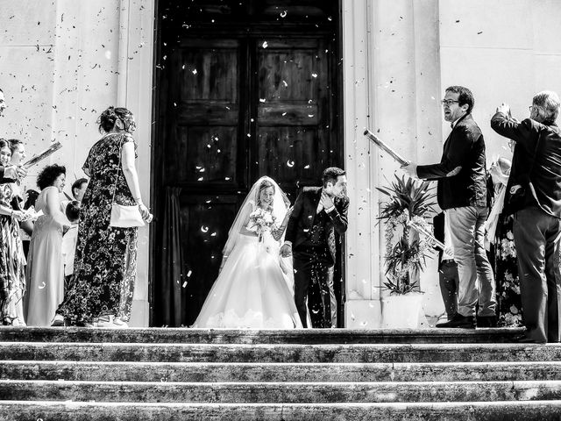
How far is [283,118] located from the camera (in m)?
12.5

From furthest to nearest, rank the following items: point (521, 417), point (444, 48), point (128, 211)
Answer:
1. point (444, 48)
2. point (128, 211)
3. point (521, 417)

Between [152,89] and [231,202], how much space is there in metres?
1.78

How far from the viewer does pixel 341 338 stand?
6922 mm

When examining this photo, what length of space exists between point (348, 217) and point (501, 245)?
3888 mm

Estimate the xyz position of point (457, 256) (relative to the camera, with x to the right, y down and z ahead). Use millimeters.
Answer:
(1436, 374, 7578)

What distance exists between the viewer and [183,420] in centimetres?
544

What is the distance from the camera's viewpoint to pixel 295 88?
1255cm

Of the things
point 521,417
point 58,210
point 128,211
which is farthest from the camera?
point 58,210

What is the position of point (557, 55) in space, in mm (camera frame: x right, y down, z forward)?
(3588, -2001, 12055)

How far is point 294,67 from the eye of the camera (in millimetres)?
12594

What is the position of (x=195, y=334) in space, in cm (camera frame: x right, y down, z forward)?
(-62, 91, 682)

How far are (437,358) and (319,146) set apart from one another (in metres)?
6.14

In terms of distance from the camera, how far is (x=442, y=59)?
38.0ft

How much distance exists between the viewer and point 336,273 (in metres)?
11.8

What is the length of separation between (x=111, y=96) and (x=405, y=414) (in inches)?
289

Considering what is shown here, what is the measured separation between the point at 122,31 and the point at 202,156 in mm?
1916

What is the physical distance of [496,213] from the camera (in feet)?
27.7

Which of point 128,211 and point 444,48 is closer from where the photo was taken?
point 128,211

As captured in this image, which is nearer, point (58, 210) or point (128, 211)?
point (128, 211)

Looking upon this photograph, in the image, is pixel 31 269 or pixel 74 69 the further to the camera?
pixel 74 69

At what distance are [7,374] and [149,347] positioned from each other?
37.6 inches

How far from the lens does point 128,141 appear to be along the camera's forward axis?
818 cm
